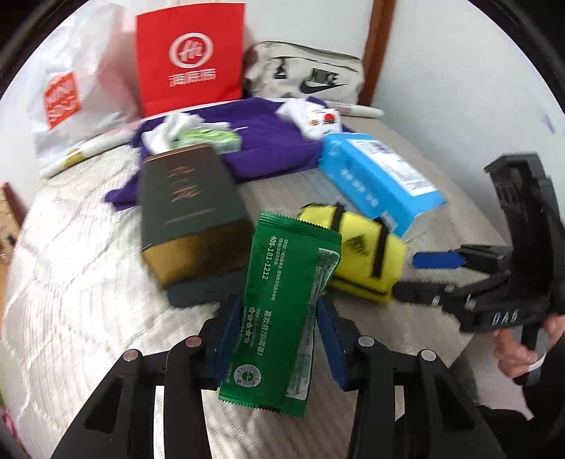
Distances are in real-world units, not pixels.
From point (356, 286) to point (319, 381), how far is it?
8.2 cm

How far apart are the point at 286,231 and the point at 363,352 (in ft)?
0.275

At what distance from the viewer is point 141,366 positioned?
0.061 meters

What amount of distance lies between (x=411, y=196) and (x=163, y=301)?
0.815 ft

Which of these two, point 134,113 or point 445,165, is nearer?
point 134,113

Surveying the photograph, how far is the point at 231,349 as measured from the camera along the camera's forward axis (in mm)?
88

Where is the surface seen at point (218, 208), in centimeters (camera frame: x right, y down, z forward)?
(-4.0, -2.5, 13.8)

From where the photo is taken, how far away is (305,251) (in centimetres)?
12.9

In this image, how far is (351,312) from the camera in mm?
172

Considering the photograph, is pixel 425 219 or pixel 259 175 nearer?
pixel 425 219

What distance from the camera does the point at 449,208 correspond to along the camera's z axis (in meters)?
0.302

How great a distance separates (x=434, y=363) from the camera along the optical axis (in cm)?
5.7

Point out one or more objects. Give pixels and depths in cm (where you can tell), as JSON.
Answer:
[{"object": "green wipes packet", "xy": [283, 318], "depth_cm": 11.6}, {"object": "red paper bag", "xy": [191, 57]}, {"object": "small white packet", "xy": [318, 120], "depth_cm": 32.6}, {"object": "green tissue pack", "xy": [205, 138], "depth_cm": 24.0}, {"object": "Nike bag", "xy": [307, 74], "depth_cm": 39.8}, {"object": "white Miniso bag", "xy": [64, 95]}]

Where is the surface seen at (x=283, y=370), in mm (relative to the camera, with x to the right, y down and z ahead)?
(2, 69, 106)

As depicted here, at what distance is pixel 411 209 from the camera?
17.5cm

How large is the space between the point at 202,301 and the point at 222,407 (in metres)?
0.083

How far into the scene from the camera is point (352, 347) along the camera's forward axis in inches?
2.93

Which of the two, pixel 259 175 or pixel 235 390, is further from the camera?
pixel 259 175
